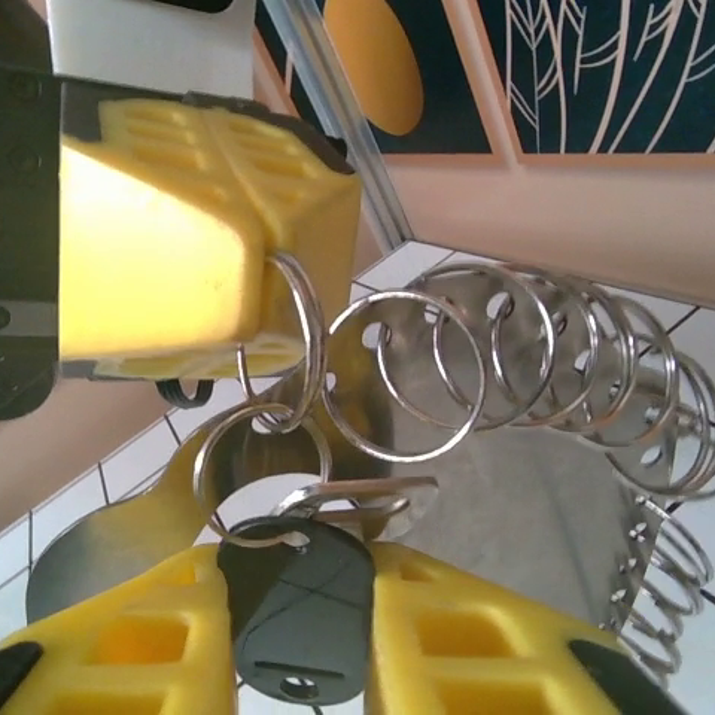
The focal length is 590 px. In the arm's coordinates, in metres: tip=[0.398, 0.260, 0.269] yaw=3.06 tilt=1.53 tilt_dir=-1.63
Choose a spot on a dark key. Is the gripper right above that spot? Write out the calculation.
Dark key: at (304, 611)
Going straight down, the gripper lands at: (301, 580)
Offset right in the picture ≈ 0.000 m
Offset up in the picture ≈ -0.006 m
Picture right, in the arm's axes = (cos(yaw), sin(yaw)) = (cos(3.06), sin(3.06)) = (-0.997, 0.082)
Picture up, in the arm's axes = (-sin(yaw), cos(yaw)) = (-0.082, -0.997)
Move = offset right × picture right + offset up × picture up = 0.000 × (-0.997, 0.082) + (-0.006) × (-0.082, -0.997) = (0.000, 0.006) m
New position = tip + move = (0.398, 0.260) + (0.000, 0.006) = (0.398, 0.266) m
Distance to move = √(0.000² + 0.006²) = 0.006 m
Lined up (within 0.02 m)? 0.006 < 0.02, so yes
